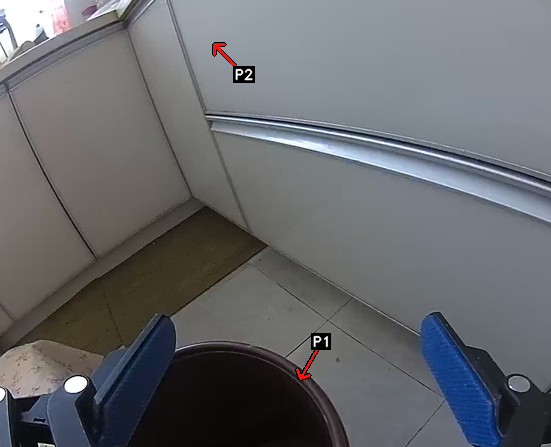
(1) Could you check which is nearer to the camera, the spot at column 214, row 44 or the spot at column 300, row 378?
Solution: The spot at column 300, row 378.
